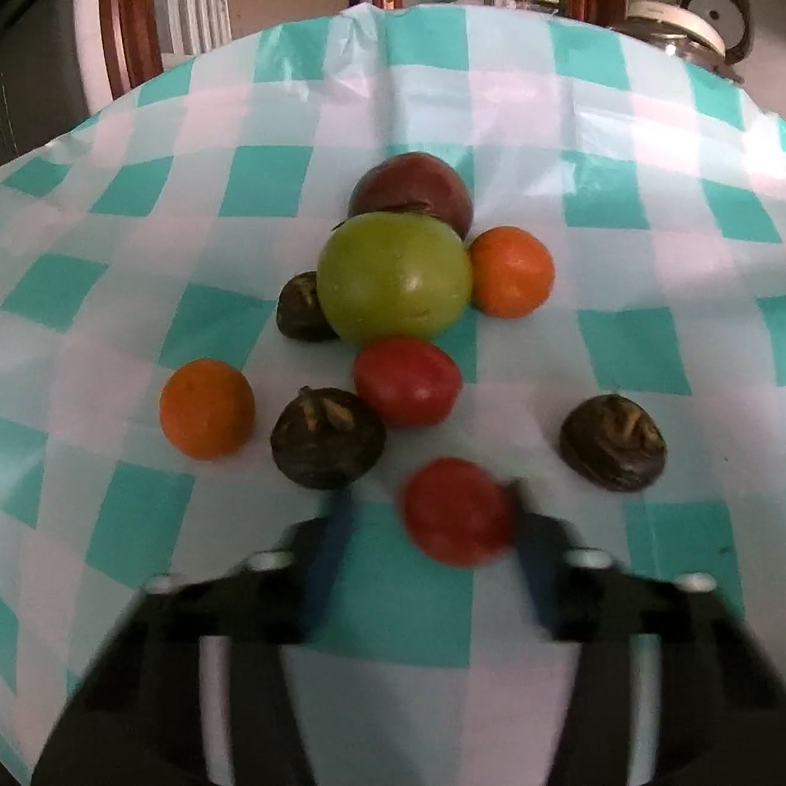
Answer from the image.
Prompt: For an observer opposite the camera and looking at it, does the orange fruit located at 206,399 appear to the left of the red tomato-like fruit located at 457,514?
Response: no

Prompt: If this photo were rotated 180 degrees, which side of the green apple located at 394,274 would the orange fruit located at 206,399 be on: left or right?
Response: right

